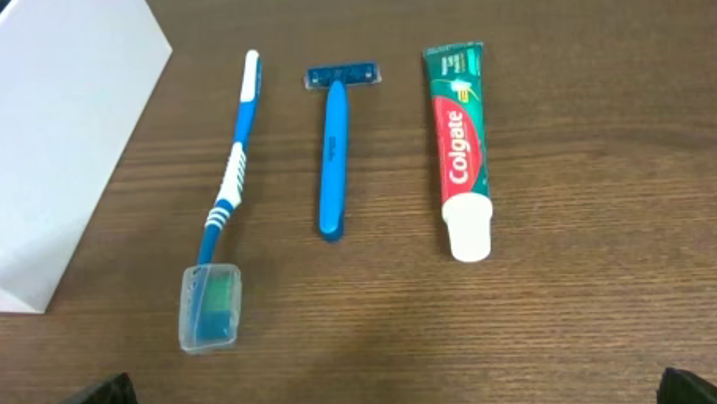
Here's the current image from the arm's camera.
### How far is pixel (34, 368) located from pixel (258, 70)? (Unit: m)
About 0.190 m.

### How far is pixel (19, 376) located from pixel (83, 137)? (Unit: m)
About 0.116 m.

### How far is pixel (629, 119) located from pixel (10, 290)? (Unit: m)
About 0.300 m.

